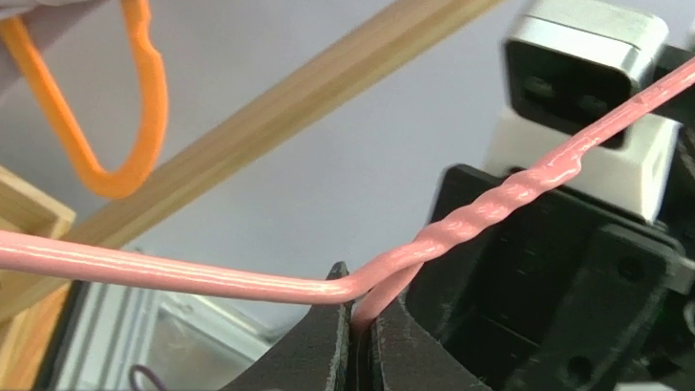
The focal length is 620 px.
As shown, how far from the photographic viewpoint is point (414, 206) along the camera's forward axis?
2.395ft

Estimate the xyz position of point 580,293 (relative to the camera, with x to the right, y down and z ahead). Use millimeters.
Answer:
(68, 28, 177)

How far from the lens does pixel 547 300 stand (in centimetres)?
18.8

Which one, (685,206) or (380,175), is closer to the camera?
(685,206)

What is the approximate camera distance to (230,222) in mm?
745

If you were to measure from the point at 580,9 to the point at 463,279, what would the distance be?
0.289ft

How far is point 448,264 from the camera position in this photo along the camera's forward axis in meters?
0.194

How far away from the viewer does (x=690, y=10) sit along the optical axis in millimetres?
562

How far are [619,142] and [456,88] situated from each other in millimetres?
439

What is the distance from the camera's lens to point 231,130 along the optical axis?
0.440 meters

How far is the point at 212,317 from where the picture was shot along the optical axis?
0.832 m

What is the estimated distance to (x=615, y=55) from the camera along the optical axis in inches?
6.72

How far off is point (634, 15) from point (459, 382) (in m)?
0.137

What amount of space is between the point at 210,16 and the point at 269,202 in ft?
0.785

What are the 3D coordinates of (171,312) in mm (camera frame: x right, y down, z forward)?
(-220, 146, 779)

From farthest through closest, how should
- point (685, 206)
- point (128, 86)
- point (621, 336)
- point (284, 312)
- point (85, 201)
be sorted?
1. point (284, 312)
2. point (85, 201)
3. point (128, 86)
4. point (685, 206)
5. point (621, 336)

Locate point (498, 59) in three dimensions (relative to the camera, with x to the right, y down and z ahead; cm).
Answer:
(14.6, -13.1, 59.4)

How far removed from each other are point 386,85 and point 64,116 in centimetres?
36.9

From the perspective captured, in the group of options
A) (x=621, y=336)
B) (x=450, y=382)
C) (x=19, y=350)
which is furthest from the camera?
(x=19, y=350)

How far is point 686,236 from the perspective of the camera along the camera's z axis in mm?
236

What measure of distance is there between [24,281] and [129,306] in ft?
0.640

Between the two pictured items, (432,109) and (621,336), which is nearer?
(621,336)
